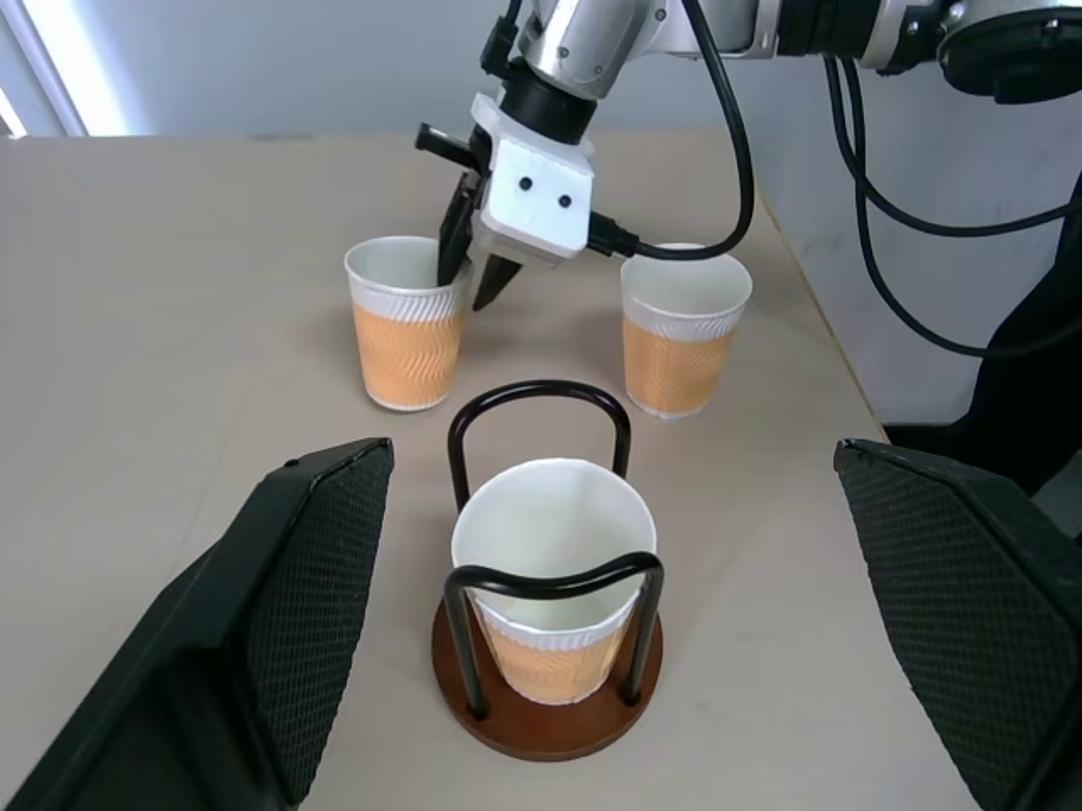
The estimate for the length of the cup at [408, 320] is 10.3 cm.
